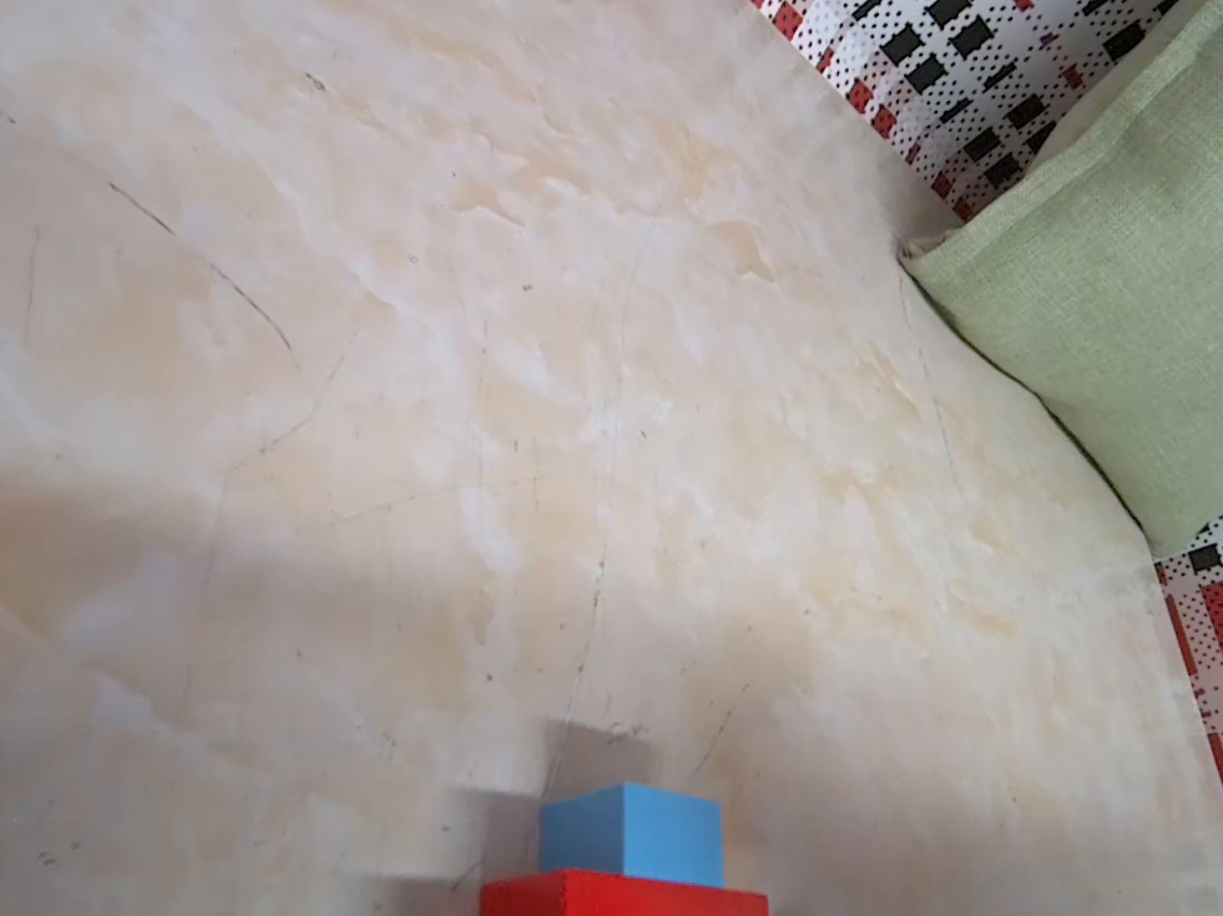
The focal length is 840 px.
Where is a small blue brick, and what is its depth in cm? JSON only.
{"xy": [642, 833], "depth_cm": 18.9}
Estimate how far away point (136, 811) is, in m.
0.149
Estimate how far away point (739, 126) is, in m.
0.414
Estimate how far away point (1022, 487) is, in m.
0.527
